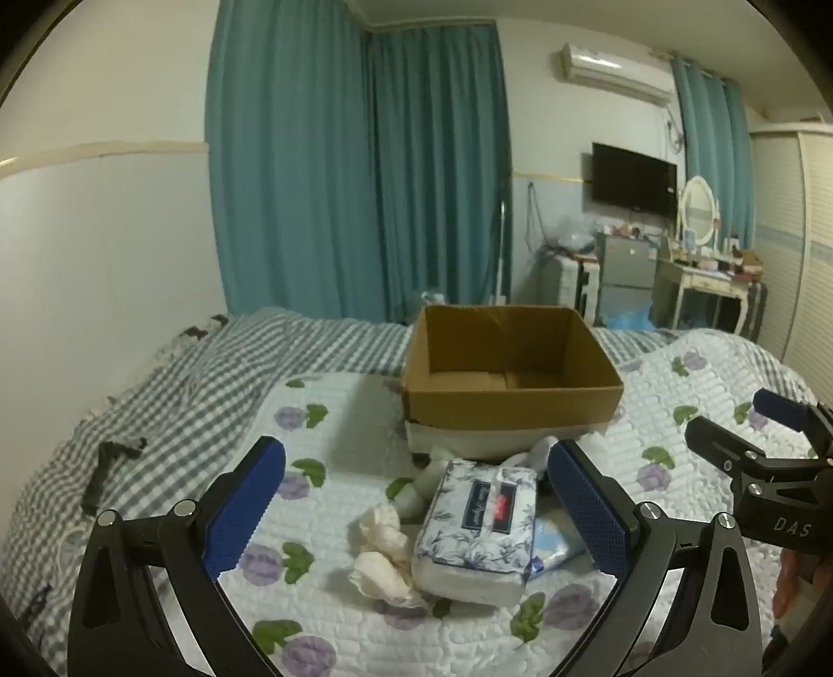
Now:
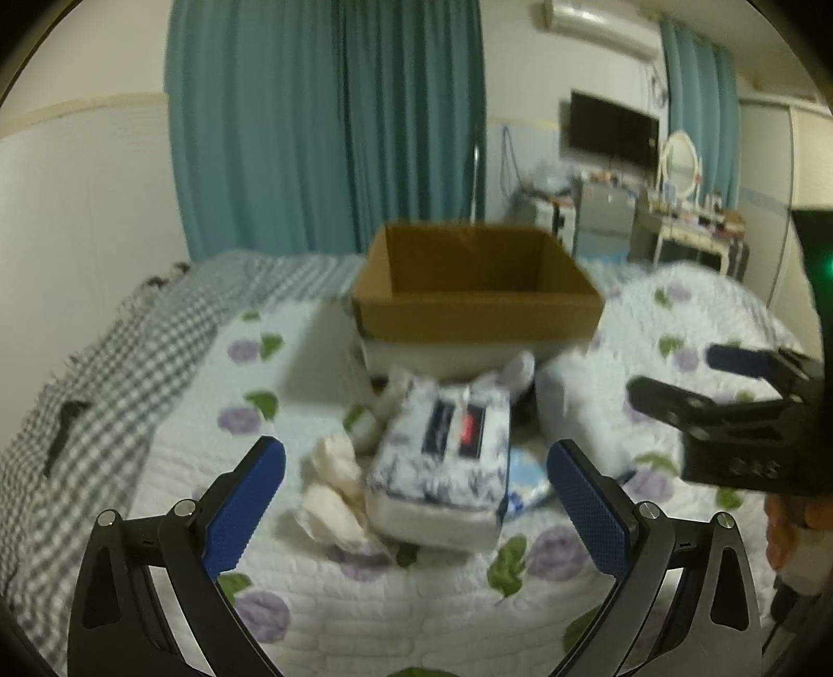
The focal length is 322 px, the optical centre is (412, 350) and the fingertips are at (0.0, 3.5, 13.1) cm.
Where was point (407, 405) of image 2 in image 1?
[449, 485]
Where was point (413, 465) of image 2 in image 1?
[455, 538]
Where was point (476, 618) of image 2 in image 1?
[498, 660]
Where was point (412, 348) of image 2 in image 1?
[452, 432]
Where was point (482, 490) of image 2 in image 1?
[511, 558]
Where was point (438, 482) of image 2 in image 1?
[475, 551]
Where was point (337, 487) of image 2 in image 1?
[385, 552]
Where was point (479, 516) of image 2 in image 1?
[507, 578]
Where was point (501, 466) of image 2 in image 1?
[527, 537]
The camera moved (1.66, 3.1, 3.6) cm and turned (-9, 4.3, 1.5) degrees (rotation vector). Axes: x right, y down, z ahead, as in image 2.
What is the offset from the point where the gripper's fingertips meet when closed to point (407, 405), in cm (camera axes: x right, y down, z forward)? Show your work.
Same point in image 1: (449, 485)
Lens distortion: too large to triangulate
Depth by eye: about 23.1 cm
Right of the camera = (x - centre x) * depth / focal length = (407 - 412) * 23.1 / 322 = -0.4 cm
Down from the camera = (y - centre y) * depth / focal length = (405 - 350) * 23.1 / 322 = 3.9 cm
From the fingertips = (right, down, depth) - fingertips = (-0.4, 3.9, 23.1) - (0.0, 3.5, 13.1) = (-0.4, 0.4, 10.0) cm
Between the fingers? no
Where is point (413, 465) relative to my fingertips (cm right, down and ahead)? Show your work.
Same point in image 1: (455, 538)
Lens distortion: too large to triangulate
Depth by eye: about 18.1 cm
Right of the camera: about 0.0 cm
Down from the camera: about 6.8 cm
From the fingertips = (right, down, depth) - fingertips = (0.0, 6.8, 18.1) - (0.0, 3.5, 13.1) = (0.0, 3.3, 5.0) cm
Between the fingers? no
